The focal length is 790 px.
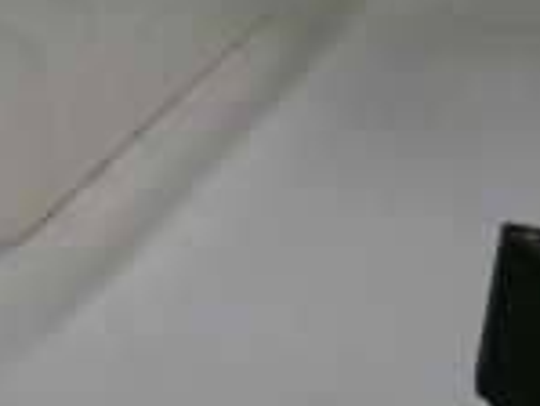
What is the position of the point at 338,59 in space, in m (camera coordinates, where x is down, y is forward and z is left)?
(-0.057, 0.328, -0.025)

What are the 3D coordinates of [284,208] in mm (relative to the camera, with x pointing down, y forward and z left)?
(2, 254, -3)

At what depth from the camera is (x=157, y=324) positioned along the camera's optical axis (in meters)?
0.21

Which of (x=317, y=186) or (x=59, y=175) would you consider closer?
(x=59, y=175)

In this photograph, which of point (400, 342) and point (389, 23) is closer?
point (400, 342)

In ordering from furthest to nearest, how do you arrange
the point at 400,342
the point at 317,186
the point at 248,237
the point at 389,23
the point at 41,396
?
the point at 389,23 > the point at 317,186 > the point at 248,237 > the point at 400,342 > the point at 41,396

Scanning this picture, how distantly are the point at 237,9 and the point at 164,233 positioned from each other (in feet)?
0.37

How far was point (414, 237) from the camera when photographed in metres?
0.25

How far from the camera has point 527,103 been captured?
31.4 centimetres

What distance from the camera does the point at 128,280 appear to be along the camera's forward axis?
22.2 cm

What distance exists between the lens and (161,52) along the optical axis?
0.856 feet

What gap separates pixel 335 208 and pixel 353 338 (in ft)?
0.17

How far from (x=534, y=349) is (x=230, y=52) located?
9.63 inches

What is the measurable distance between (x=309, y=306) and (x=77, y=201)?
0.08m

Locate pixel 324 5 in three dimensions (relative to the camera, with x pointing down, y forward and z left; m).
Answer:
(-0.088, 0.364, -0.022)

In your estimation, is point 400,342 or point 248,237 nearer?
point 400,342

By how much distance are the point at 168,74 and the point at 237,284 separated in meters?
0.09

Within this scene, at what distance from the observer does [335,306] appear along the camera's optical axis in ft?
0.74

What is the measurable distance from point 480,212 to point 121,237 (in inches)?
4.38

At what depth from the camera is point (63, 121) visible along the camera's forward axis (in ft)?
0.71

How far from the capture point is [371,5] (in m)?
0.37

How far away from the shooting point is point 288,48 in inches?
13.06

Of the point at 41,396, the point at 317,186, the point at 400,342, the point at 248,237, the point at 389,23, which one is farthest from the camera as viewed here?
the point at 389,23
